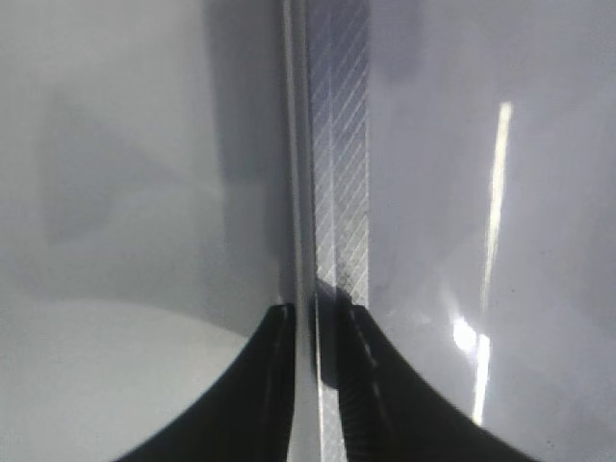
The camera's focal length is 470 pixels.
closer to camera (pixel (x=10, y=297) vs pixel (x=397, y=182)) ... pixel (x=10, y=297)
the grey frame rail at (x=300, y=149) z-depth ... 116 mm
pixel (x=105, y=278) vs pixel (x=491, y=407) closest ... pixel (x=105, y=278)
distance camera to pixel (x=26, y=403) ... 103 mm
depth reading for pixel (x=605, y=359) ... 176 mm
